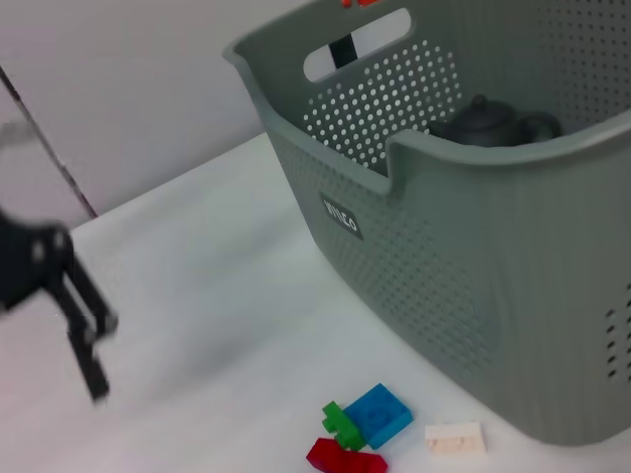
the surface at (304, 92) ↔ the surface at (378, 364) distance - 24.4 cm
farther from camera (the surface at (304, 92) vs the surface at (378, 364)) - the surface at (304, 92)
distance between the surface at (389, 107) and the surface at (464, 171) - 35.2 cm
distant one of the surface at (464, 171), the surface at (126, 10) - the surface at (126, 10)
the surface at (608, 267) camera depth - 24.6 cm
the surface at (389, 107) depth from viewpoint - 56.7 cm
